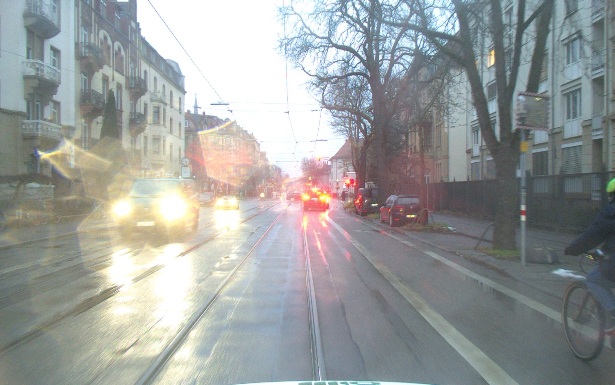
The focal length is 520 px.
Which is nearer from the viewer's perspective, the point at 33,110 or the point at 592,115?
the point at 592,115

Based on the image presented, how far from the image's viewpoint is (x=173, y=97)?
6895 centimetres

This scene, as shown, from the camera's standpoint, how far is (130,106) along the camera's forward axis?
169 ft

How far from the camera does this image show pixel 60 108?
120ft

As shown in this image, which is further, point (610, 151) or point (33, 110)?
point (33, 110)

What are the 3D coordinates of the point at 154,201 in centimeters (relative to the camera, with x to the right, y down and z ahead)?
(-518, 37, 1693)

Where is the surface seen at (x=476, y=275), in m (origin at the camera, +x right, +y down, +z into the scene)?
(3.13, 1.56, 9.87)

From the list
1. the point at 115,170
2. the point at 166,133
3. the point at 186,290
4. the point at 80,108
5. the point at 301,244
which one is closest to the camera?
the point at 186,290

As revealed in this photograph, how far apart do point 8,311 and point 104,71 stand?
138ft

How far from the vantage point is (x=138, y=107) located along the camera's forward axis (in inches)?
2125

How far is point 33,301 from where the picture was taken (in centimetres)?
732

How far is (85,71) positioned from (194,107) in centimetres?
1833

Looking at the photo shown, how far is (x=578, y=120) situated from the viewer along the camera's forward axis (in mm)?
28352

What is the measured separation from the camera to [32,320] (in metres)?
6.24

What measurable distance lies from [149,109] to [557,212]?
48.2 meters

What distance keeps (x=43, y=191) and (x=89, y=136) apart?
1469 centimetres

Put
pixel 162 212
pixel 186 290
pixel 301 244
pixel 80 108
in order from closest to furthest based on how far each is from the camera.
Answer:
pixel 186 290 → pixel 301 244 → pixel 162 212 → pixel 80 108

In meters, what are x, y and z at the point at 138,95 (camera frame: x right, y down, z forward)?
(-17.99, -9.29, 53.47)

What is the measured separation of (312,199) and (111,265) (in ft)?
105

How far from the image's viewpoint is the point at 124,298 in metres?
7.38

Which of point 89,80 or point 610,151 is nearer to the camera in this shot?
point 610,151

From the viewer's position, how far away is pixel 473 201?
91.2ft

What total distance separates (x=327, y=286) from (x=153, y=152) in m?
53.7
